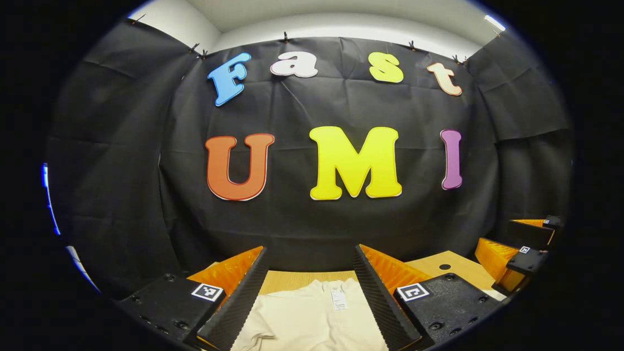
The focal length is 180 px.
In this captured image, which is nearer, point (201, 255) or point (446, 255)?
point (446, 255)

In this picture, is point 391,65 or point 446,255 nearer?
point 446,255

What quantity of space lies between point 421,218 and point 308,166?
1.654ft

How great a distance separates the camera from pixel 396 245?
1.974 ft

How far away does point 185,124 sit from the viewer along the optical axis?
62.2 centimetres

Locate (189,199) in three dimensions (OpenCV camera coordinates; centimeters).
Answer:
(-51.5, 11.4, 61.8)

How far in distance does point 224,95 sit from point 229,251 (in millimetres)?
774

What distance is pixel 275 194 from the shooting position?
24.76 inches

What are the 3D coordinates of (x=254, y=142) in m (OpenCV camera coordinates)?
(-0.220, -0.146, 0.652)

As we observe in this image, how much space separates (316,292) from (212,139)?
75.0cm

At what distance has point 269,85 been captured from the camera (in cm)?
66.8

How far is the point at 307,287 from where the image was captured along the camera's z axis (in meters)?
0.46

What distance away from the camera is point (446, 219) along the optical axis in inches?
22.94

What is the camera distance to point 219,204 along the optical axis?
24.94 inches

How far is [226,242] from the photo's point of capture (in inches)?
24.61

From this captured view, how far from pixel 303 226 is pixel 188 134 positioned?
2.165 ft

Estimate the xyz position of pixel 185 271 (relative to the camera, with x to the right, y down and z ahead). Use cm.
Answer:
(-61.8, 52.7, 57.7)

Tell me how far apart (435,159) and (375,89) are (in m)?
0.42

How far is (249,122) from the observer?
2.172 ft

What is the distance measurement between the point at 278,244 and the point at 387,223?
41.8 cm
